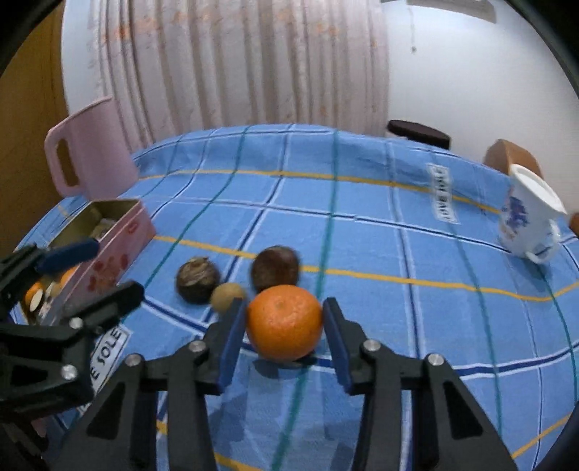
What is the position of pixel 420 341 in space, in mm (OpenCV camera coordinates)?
(96, 65, 123)

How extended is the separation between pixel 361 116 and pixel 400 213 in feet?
6.55

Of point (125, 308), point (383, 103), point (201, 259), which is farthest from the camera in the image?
point (383, 103)

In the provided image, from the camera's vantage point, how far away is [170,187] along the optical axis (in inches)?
13.16

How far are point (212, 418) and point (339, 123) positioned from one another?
6.447ft

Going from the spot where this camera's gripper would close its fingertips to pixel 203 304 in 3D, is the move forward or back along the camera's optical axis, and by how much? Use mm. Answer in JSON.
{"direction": "forward", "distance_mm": 35}

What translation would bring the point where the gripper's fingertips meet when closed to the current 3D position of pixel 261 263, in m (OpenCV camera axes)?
(-0.017, -0.026, 0.031)

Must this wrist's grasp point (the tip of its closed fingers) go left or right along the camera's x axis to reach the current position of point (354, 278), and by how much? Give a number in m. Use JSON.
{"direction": "right", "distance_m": 0.057}

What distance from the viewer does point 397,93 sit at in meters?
1.69

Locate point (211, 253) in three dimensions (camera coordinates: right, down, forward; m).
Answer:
(-0.068, 0.005, 0.205)

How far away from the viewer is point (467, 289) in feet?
0.47

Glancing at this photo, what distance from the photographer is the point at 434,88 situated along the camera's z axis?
1.38m

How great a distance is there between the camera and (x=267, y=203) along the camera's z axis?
263 mm

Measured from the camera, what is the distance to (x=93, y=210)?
9.93 inches

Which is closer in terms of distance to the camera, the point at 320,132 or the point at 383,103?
the point at 320,132

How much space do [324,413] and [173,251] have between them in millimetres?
200

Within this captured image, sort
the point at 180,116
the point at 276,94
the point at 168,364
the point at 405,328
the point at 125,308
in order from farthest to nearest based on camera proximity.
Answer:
1. the point at 276,94
2. the point at 180,116
3. the point at 405,328
4. the point at 125,308
5. the point at 168,364

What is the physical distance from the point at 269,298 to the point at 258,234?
0.11 meters

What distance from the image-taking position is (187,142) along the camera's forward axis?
37.2 cm

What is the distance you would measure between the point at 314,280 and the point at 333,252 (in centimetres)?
3.7

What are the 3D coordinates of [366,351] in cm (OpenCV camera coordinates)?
(3.0, 3.7, 6.9)

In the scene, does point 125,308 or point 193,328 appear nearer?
point 125,308

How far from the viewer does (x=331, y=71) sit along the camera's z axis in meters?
1.25

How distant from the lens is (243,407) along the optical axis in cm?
10.6

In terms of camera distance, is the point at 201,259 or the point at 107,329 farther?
the point at 201,259

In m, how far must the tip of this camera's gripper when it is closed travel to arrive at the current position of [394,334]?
0.08

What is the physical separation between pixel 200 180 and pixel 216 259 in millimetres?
191
